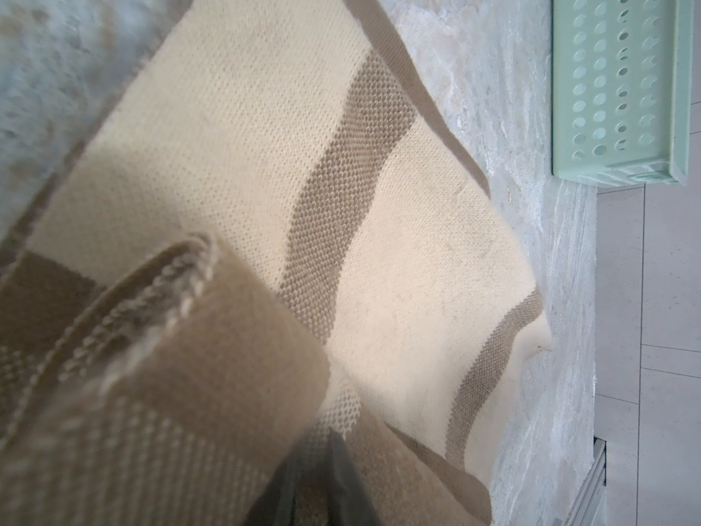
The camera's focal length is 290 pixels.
**Question:** What is the distance between the camera and the surface at x=343, y=143?
(A) 12cm
(B) 8cm
**Answer:** (A)

**Question:** What is the distance between the camera and the surface at x=414, y=230?
(A) 8cm
(B) 16cm
**Answer:** (B)

**Question:** What is the distance between the camera and the surface at x=313, y=169?
(A) 18cm
(B) 11cm
(C) 7cm
(D) 29cm
**Answer:** (B)

